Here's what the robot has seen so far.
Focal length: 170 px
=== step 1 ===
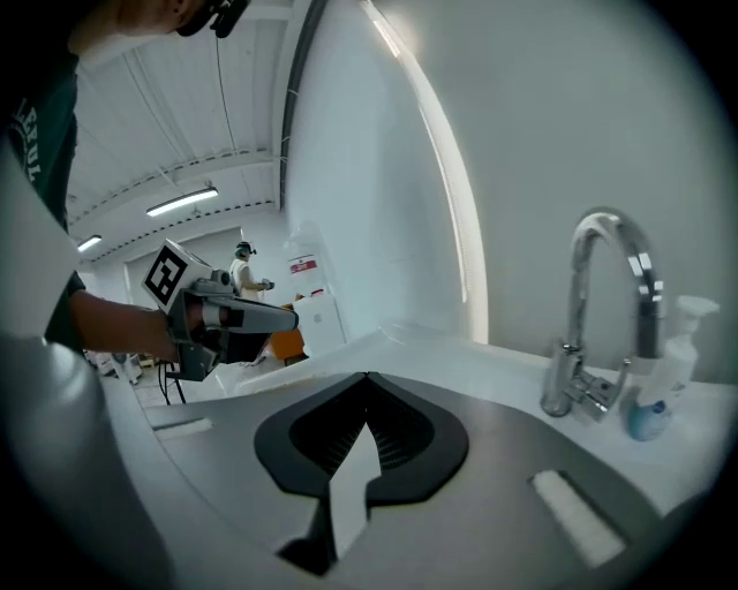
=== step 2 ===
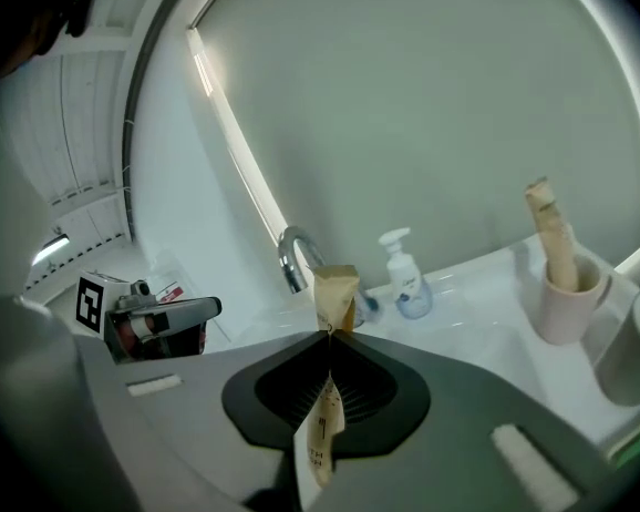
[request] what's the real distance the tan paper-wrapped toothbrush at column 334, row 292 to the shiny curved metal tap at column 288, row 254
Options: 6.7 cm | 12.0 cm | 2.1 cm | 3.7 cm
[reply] 12.0 cm
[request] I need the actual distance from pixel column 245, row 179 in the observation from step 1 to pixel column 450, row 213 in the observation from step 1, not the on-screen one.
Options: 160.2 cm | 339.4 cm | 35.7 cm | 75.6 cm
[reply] 339.4 cm
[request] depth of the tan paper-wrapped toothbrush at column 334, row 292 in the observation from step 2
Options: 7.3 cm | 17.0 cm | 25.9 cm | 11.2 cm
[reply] 11.2 cm
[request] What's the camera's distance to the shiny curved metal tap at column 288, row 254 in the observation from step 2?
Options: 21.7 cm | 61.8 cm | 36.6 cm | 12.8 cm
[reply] 21.7 cm
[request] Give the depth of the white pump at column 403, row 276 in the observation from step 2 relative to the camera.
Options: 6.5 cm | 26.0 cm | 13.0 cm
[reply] 26.0 cm
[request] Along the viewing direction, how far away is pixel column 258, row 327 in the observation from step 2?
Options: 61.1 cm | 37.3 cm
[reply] 61.1 cm
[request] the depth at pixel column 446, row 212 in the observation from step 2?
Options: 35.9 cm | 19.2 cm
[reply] 35.9 cm
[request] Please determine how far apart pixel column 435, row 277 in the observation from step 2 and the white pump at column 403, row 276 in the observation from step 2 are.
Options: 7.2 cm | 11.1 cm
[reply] 11.1 cm
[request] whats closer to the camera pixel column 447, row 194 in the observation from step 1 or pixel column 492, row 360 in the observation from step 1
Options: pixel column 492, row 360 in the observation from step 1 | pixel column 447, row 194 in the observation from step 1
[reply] pixel column 492, row 360 in the observation from step 1
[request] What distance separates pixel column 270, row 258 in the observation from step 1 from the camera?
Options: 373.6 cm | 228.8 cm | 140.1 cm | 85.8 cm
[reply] 373.6 cm
